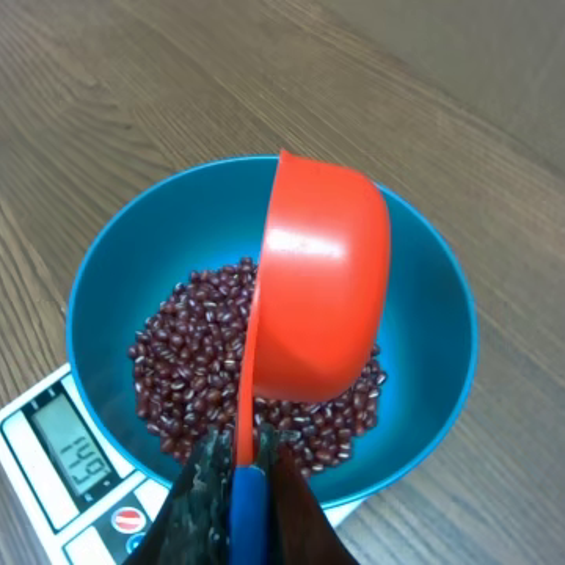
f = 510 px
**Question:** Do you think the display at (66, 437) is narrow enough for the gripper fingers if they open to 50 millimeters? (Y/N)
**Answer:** Y

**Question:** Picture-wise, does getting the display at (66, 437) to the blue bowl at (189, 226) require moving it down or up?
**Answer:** Up

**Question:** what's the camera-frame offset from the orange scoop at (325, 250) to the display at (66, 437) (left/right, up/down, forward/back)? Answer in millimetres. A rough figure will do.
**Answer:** Left by 114 millimeters, down by 88 millimeters and forward by 149 millimeters

